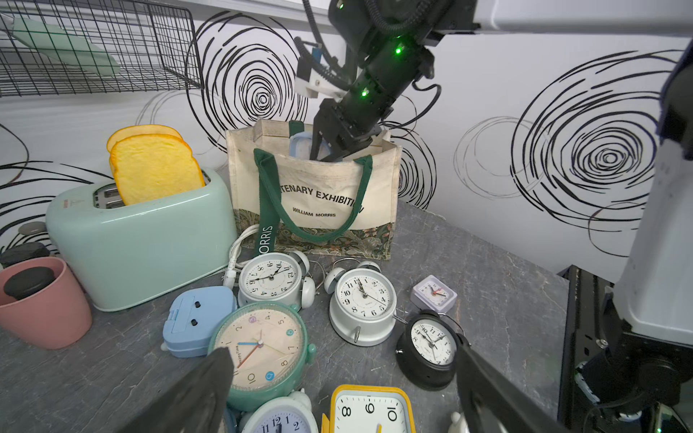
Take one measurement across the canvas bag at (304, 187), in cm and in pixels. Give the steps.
Actual span: about 31.7 cm
Edge pixels: (230, 181), (397, 195)
Apparent span = sqrt((397 - 230)^2 + (195 - 181)^2) = 168 px
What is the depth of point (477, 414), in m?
0.081
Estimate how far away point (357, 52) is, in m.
0.294
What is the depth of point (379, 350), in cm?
38.1
